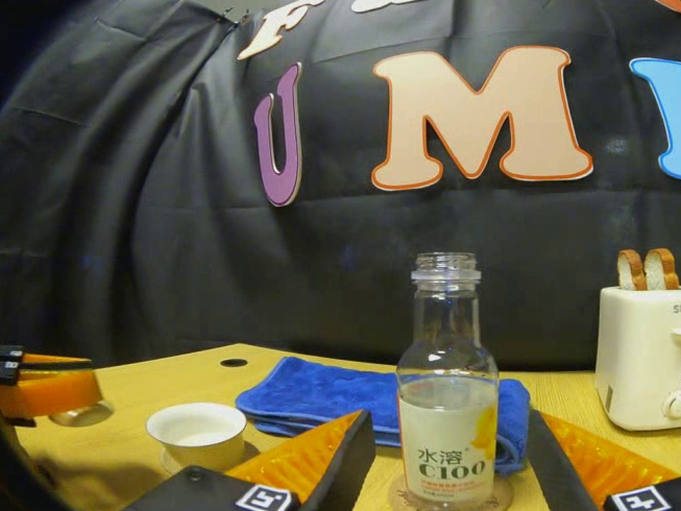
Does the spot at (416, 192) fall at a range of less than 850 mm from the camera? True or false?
true

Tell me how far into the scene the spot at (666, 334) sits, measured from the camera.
approx. 172 mm

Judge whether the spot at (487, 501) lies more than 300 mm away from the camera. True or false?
false

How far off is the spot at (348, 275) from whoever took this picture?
approx. 614 mm

